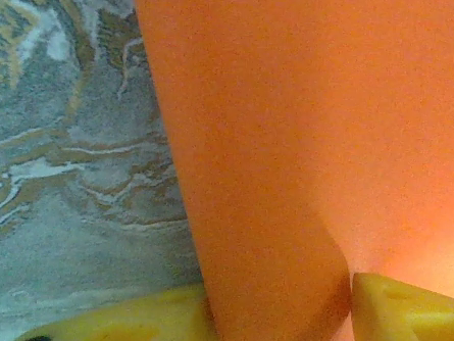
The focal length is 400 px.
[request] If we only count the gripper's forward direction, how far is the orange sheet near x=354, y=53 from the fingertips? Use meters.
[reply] about 0.007 m
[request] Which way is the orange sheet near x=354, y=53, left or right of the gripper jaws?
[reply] right
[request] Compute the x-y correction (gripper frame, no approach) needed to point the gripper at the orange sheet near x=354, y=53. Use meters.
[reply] right: 0.014 m and up: 0.055 m
